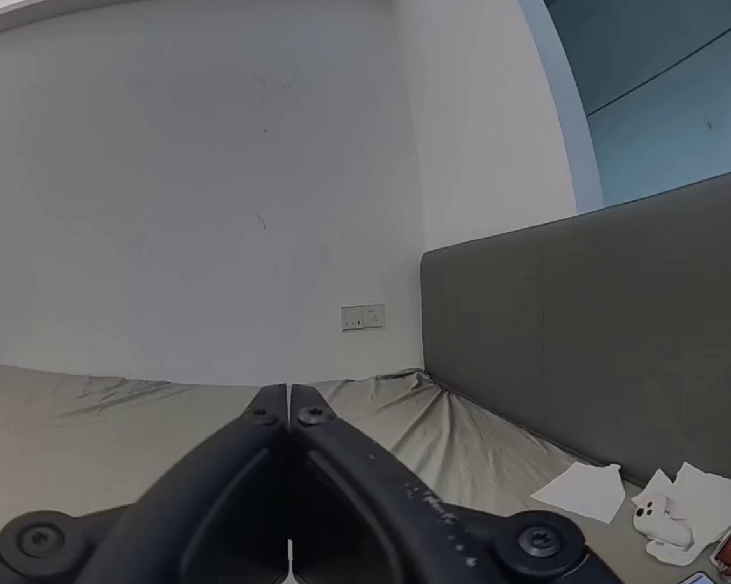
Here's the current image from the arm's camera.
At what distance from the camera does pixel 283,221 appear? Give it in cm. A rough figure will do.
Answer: 138 cm
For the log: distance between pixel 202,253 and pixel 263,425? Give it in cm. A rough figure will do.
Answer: 137 cm
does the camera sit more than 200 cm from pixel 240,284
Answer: no
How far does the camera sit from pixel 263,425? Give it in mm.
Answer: 87 mm
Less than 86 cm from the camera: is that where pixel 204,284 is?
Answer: no
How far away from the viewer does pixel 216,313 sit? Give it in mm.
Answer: 1321 mm
